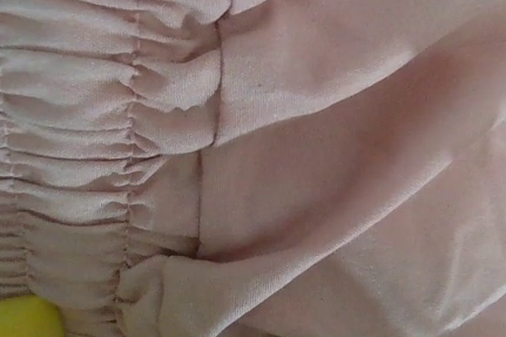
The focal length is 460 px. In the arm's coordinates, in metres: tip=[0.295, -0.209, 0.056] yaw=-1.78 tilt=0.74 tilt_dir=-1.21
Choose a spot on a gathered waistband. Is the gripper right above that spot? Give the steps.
Gathered waistband: at (58, 98)
Spot straight below the gripper: (289, 319)
Error right in the image: about -0.039 m
Error up in the image: about 0.045 m
Image right, in the arm's axes = (cos(yaw), sin(yaw)) = (cos(-1.78), sin(-1.78)) = (-0.208, -0.978)
Image up, in the arm's axes = (-sin(yaw), cos(yaw)) = (0.978, -0.208)
Move = error right * image right + error up * image up = -0.039 * (-0.208, -0.978) + 0.045 * (0.978, -0.208) = (0.052, 0.029) m
New position = tip + move = (0.295, -0.209) + (0.052, 0.029) = (0.347, -0.180) m
Length of the move = sqrt(0.052^2 + 0.029^2) = 0.060 m
Lined up (within 0.02 m)? 0.060 >= 0.02, so no
